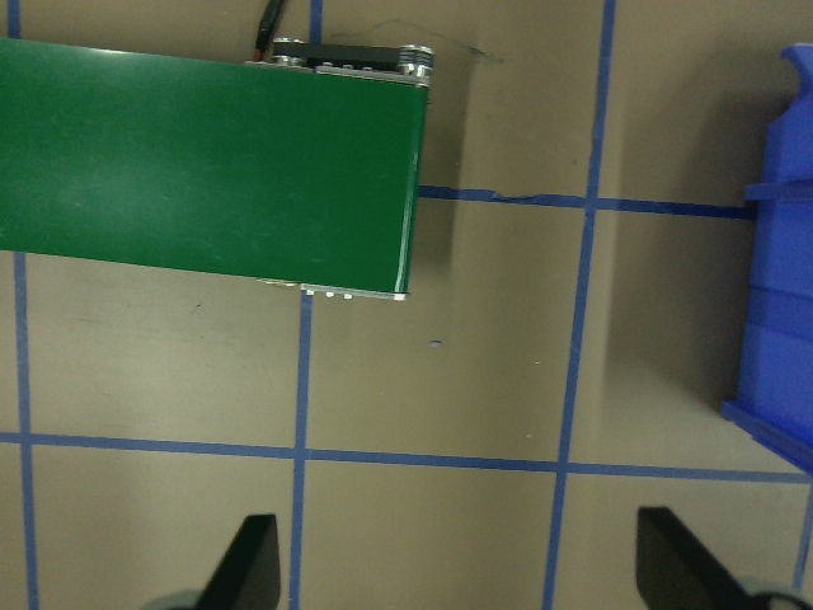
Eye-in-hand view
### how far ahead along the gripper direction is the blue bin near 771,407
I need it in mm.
Roughly 307 mm.

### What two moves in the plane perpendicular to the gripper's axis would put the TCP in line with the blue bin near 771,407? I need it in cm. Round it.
The in-plane displacement from the gripper axis to the blue bin near 771,407 amounts to 28 cm right and 5 cm down.

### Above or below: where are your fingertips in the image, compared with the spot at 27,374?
In the image, the fingertips are below the spot at 27,374.

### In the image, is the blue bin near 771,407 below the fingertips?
No.

